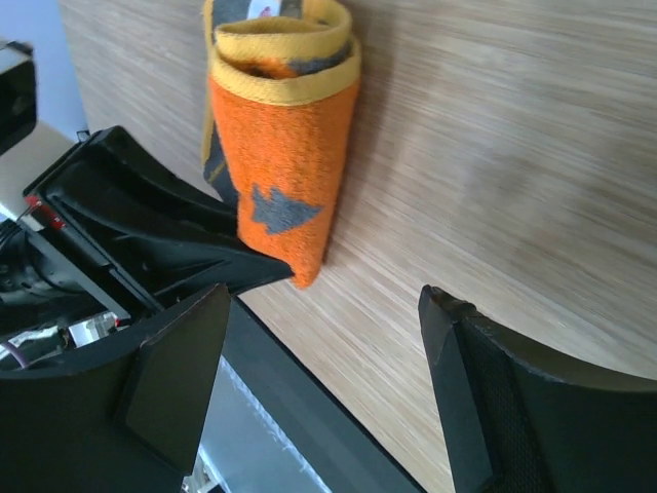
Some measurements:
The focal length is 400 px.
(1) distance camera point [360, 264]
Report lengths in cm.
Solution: roughly 22.0cm
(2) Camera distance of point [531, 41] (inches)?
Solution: roughly 4.8in
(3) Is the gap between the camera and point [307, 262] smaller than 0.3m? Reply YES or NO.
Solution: YES
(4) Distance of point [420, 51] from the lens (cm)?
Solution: roughly 15.0cm
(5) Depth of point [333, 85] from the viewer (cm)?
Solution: roughly 14.8cm
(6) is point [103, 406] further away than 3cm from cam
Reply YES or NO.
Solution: YES
